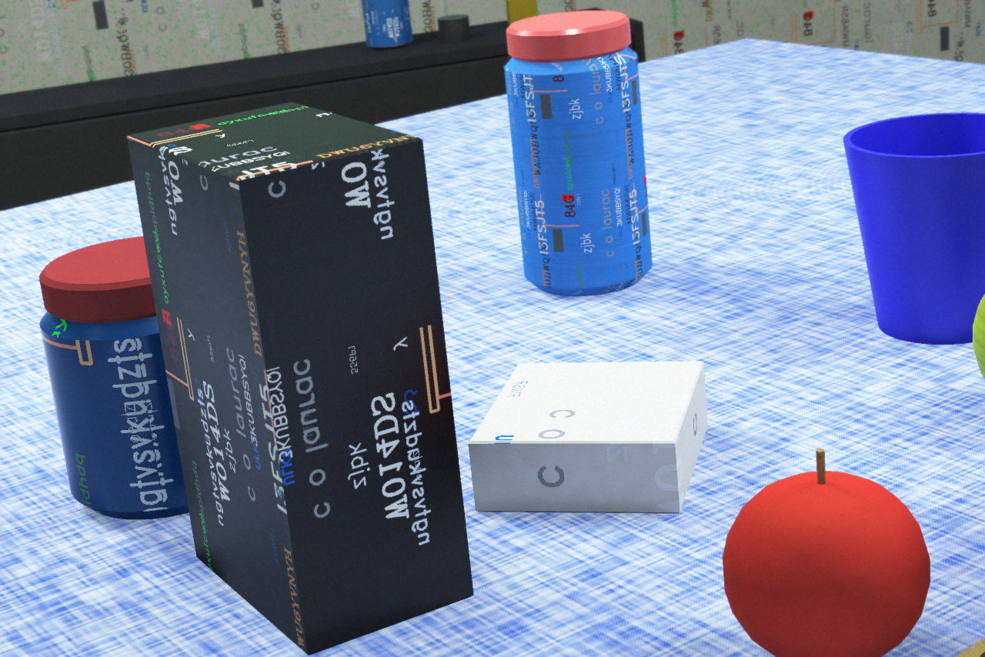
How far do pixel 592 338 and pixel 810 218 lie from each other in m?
0.211

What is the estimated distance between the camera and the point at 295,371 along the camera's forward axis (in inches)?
20.93

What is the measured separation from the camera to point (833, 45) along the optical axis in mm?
4146

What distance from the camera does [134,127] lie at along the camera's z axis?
6.098 feet

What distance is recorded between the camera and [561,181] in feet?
2.820

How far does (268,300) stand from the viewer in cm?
52.2

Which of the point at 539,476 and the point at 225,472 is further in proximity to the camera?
the point at 539,476

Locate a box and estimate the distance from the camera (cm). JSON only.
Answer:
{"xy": [591, 438], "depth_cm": 63.0}

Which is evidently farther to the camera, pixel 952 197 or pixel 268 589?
pixel 952 197

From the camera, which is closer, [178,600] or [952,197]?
[178,600]

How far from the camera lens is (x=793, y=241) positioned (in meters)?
0.938

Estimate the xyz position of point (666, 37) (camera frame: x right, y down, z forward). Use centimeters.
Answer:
(39.4, -65.9, 401.6)

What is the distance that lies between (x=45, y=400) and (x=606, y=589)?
34.0cm

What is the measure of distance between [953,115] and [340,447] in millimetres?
384

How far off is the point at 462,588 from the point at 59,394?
0.603 feet

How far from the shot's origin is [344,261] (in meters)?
0.532

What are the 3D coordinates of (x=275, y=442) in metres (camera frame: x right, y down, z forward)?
(-0.065, 0.034, 0.534)

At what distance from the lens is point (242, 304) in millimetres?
530
